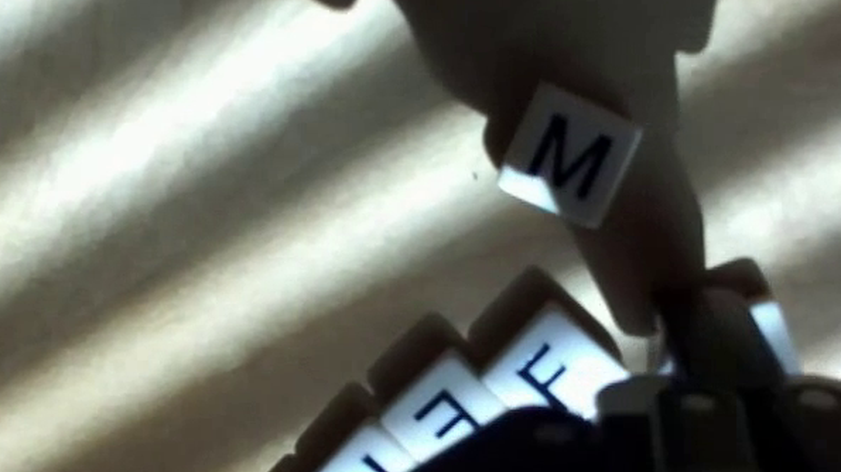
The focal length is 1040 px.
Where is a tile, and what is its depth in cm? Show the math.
Location: (570, 156)
Edges: (516, 133), (620, 180)
Apparent size = sqrt((620 - 516)**2 + (180 - 133)**2) = 114 px
Real size ~ 1.8 cm
Depth = focal length * real size / apparent size = 1040 * 1.8 / 114 = 16.4 cm
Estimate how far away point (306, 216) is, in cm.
17.6
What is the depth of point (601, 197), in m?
0.166
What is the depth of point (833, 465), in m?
0.114
